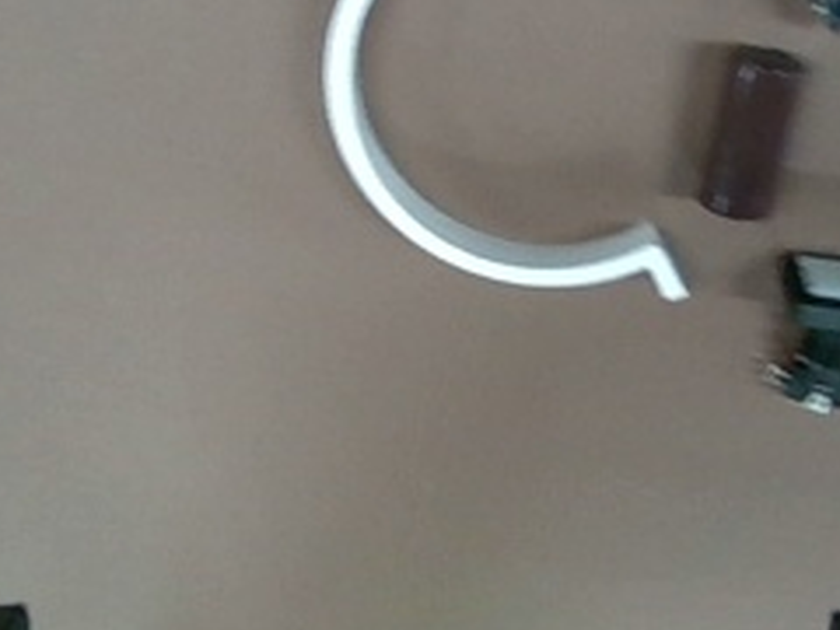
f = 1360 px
Measured across, the brown block comes to 3.1 centimeters.
The maximum extent of the brown block is roughly 6.4 centimeters.
In camera coordinates, the brown block has a depth of 50.1 centimeters.
